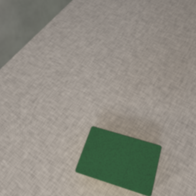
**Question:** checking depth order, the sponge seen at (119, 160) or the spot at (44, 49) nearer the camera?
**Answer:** sponge seen at (119, 160)

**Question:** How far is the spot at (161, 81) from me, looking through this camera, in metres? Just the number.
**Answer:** 0.315

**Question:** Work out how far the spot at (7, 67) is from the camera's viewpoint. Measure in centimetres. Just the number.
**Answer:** 37.5

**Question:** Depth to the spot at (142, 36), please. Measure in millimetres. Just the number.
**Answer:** 370

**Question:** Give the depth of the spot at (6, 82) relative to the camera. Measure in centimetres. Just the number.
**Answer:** 35.8

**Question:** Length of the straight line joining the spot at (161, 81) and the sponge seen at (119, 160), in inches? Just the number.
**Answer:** 6.7

